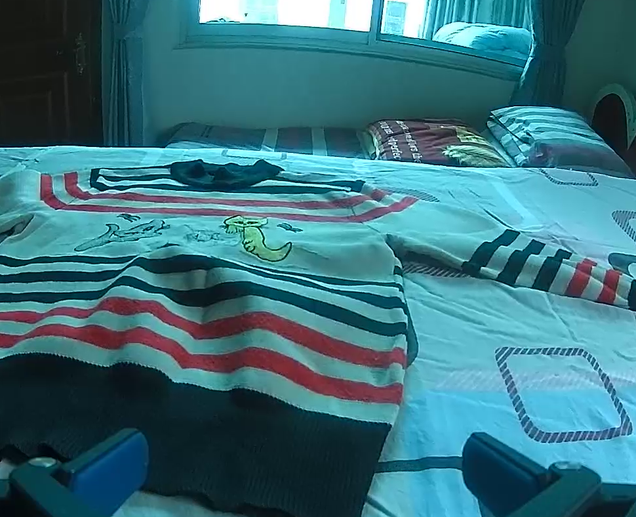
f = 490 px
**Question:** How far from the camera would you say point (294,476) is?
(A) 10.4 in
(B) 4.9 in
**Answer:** (A) 10.4 in

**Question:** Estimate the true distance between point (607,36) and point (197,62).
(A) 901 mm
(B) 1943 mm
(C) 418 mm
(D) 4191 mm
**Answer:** (B) 1943 mm

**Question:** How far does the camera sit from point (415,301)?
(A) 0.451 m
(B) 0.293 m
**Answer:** (A) 0.451 m

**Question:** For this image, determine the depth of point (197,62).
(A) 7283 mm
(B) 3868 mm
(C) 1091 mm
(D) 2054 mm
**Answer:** (D) 2054 mm

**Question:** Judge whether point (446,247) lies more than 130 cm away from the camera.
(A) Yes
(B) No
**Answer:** (B) No

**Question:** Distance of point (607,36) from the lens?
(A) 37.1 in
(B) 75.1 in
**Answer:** (B) 75.1 in

